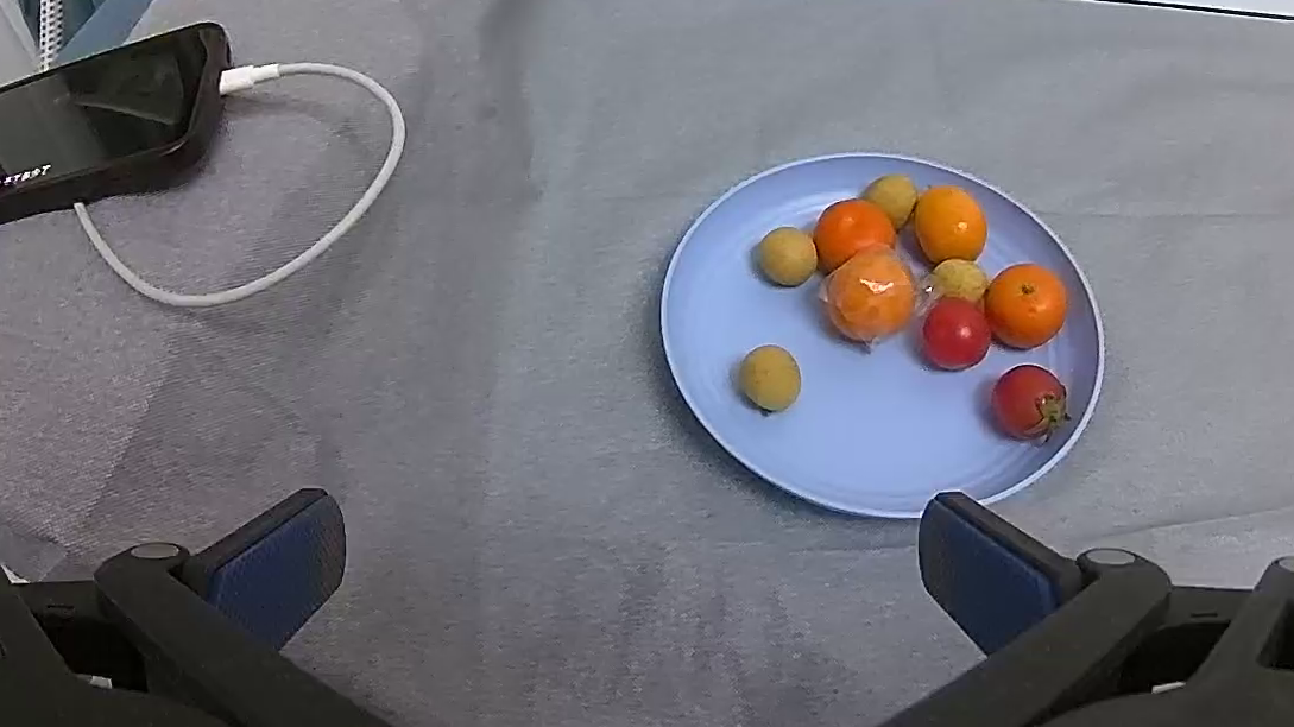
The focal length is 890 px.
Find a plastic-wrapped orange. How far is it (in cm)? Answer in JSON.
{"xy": [871, 292], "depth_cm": 36.5}
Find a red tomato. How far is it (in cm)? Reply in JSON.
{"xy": [1029, 400], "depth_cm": 33.1}
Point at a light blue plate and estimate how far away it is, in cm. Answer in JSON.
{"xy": [877, 432], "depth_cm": 35.3}
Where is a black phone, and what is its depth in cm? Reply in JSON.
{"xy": [118, 121], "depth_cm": 26.8}
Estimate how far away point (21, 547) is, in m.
0.202
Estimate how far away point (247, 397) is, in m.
0.263
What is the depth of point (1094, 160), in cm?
44.3
